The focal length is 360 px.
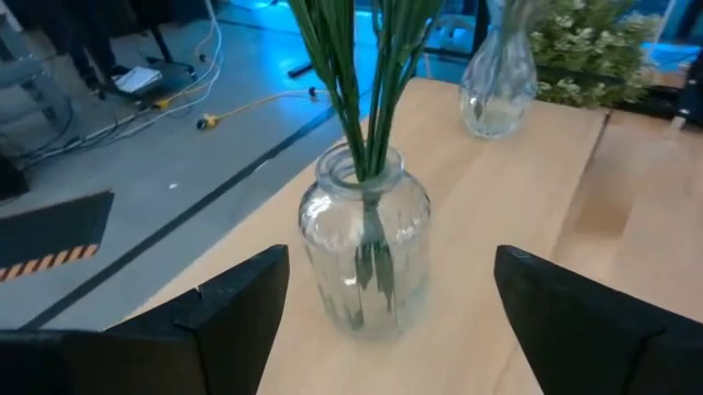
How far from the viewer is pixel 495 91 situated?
282 millimetres

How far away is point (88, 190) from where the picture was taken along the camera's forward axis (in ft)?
7.181

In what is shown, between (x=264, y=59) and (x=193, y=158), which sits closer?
(x=193, y=158)

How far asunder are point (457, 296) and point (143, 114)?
334.7 cm

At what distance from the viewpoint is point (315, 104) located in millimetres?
2791

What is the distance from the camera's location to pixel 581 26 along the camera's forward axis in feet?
1.233

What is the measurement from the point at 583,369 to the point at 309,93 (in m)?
3.035

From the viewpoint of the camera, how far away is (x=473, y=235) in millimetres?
242

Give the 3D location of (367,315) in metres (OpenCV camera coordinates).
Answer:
(0.006, 0.057, 0.178)

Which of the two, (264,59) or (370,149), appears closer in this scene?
(370,149)

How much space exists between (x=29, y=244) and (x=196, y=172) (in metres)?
0.909

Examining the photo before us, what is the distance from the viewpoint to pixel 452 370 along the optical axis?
18.1cm

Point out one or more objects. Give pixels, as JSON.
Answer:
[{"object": "clear ribbed glass vase", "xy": [363, 258]}]

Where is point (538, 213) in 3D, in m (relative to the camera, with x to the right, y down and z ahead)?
(0.132, 0.009, 0.253)

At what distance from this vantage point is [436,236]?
0.799 ft

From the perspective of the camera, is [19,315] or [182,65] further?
[182,65]

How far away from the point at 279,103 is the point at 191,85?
0.993 metres

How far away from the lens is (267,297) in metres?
0.088
